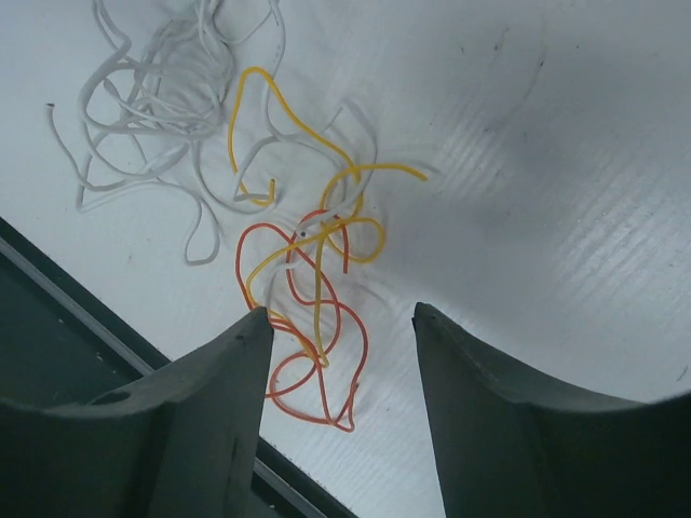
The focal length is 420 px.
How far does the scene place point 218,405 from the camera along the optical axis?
88 millimetres

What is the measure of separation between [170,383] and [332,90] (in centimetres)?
14.2

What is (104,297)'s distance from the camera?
26.9cm

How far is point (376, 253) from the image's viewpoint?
19.1 cm

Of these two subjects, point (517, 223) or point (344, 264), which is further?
point (344, 264)

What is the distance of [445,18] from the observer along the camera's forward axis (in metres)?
0.158

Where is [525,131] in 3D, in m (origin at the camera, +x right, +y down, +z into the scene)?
(0.067, -0.050, 0.157)

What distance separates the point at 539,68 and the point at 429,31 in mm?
44

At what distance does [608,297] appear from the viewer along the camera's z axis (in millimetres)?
160

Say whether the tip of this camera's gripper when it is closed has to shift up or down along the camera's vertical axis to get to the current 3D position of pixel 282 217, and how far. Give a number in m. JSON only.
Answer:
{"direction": "up", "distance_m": 0.041}

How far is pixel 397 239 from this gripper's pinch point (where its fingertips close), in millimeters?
52

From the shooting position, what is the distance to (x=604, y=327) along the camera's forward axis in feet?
0.534

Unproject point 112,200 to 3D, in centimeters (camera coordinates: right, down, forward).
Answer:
(-13.7, -3.8, 24.5)

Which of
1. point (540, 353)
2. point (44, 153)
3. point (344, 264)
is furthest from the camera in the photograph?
point (44, 153)

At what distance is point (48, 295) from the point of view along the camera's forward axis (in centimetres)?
29.0

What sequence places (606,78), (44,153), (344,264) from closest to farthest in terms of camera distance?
(606,78) → (344,264) → (44,153)

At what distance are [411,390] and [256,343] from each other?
0.103 metres

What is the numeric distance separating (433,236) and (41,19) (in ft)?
0.809

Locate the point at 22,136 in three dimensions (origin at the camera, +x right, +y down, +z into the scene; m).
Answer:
(-0.204, -0.080, 0.261)

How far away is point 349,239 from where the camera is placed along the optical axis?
0.194 meters

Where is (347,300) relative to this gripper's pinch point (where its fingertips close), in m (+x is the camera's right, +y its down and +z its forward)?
(0.001, 0.000, 0.053)

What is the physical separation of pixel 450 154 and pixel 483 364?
102 millimetres

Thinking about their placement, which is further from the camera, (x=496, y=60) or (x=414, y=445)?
(x=414, y=445)

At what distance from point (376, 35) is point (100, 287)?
22.4 centimetres

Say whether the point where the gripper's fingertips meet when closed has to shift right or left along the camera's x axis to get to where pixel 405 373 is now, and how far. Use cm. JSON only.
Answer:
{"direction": "right", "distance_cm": 2.9}

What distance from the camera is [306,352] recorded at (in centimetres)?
21.9

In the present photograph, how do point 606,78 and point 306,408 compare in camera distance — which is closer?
point 606,78
